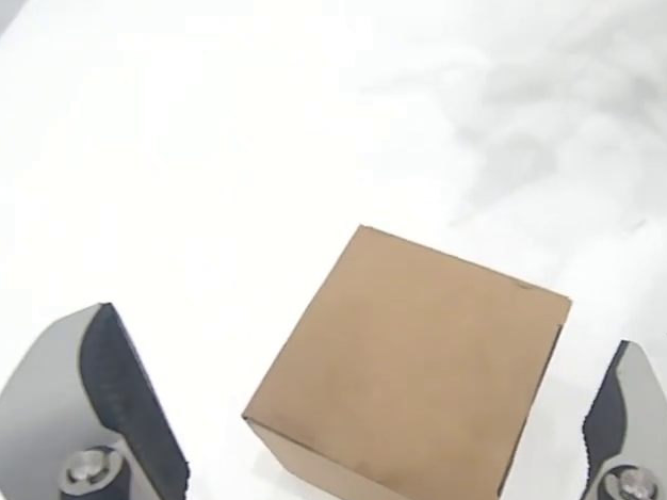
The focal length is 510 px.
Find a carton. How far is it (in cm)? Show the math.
Location: (409, 387)
Endpoints: (284, 342), (524, 429)
Size in pixels = √((524 − 284)² + (429 − 342)²) = 255 px
Real size ≈ 7.9 cm
Depth = focal length × real size ÷ size in pixels = 510 × 7.9 ÷ 255 = 15.8 cm
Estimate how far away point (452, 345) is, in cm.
16.3
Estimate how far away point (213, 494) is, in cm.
22.1
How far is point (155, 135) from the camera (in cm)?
31.9
